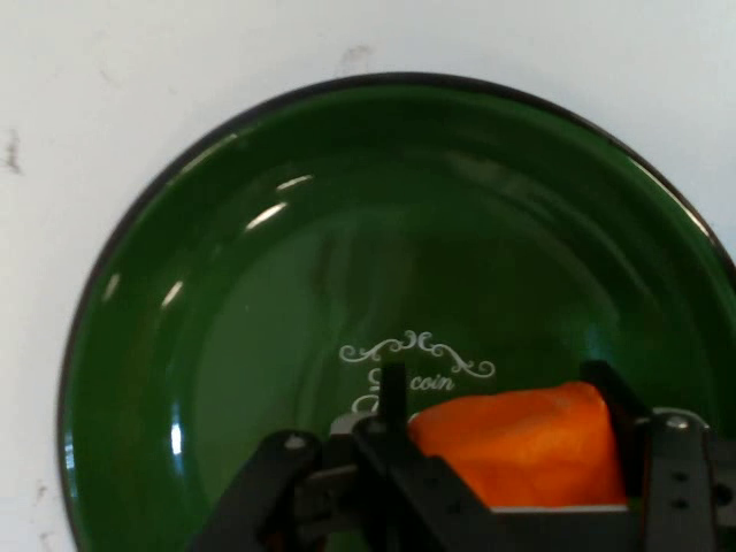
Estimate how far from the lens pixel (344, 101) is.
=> 23.3 centimeters
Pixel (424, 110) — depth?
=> 23.3 centimeters
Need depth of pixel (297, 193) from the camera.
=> 25.2 centimeters
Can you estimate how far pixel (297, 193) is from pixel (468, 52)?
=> 7.9 centimeters
